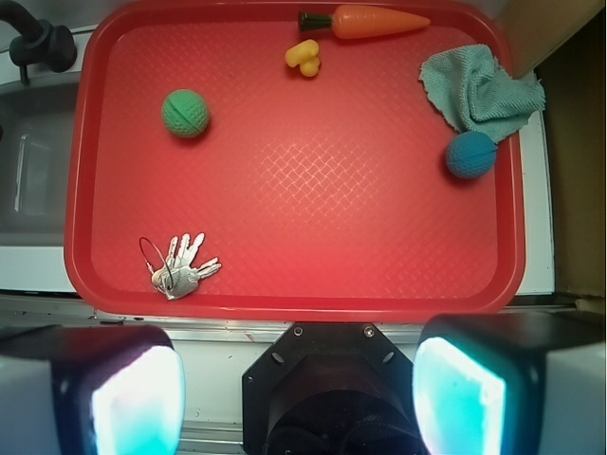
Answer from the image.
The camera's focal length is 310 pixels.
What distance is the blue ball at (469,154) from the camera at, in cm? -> 24.6 cm.
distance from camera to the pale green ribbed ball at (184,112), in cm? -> 25.8 cm.
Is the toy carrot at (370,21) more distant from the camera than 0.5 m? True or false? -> False.
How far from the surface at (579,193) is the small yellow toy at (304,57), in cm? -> 27.4 cm.
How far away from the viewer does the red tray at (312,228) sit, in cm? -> 28.3 cm.
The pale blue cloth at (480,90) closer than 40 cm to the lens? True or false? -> True.
